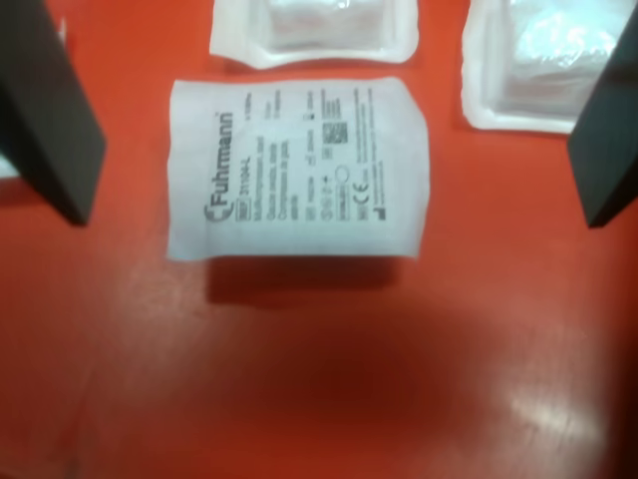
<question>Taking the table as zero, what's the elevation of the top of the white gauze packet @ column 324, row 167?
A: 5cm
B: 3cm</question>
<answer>B</answer>
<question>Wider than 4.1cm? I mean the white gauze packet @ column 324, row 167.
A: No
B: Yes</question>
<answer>B</answer>
